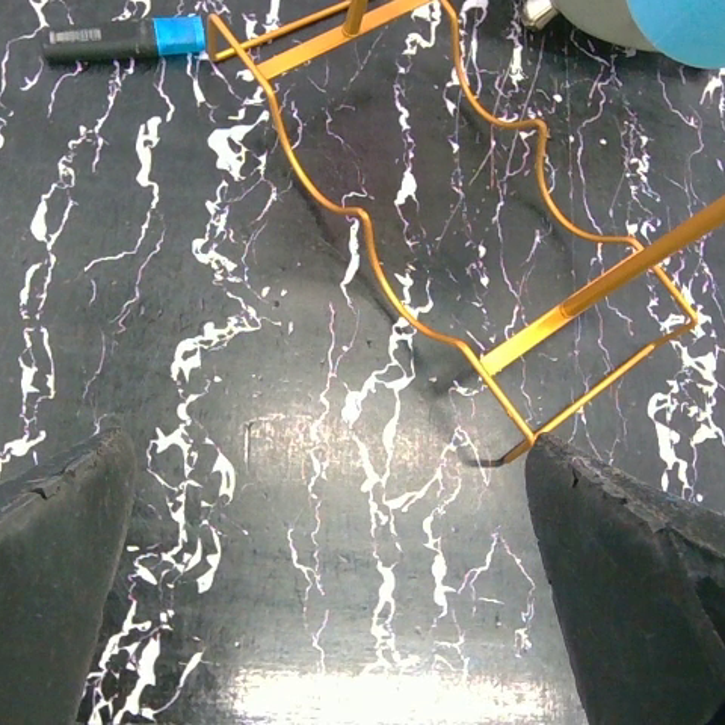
(1) Determine whether the blue-capped marker is within 89 centimeters of the end-effector fingertips.
Solution: Yes.
